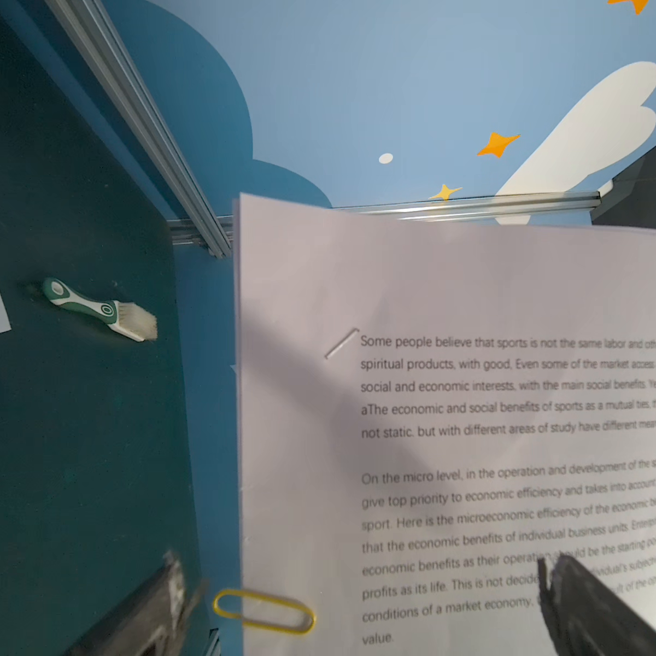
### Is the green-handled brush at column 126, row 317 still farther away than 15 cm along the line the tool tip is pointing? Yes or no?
yes

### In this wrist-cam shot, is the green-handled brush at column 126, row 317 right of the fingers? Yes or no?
no

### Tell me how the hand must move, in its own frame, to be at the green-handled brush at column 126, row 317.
left by 28.3 cm, down by 6.7 cm, forward by 34.1 cm

